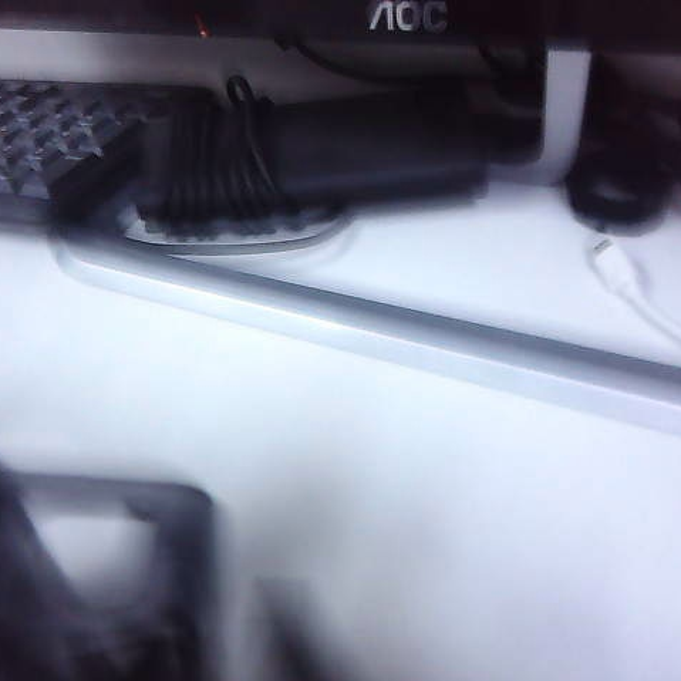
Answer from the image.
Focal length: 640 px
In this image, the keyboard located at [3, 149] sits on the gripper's left.
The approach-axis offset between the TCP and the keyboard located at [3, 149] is 9.4 in.
